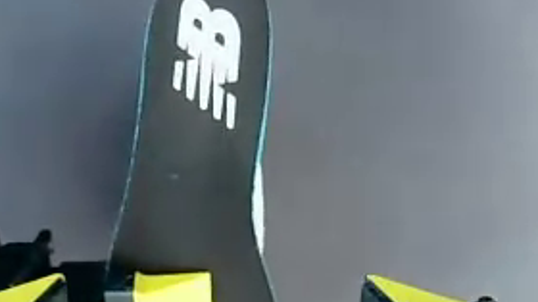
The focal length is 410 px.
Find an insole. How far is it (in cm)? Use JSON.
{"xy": [193, 214], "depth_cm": 18.3}
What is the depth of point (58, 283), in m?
0.101
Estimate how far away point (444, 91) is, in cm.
37.2
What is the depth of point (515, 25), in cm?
36.9
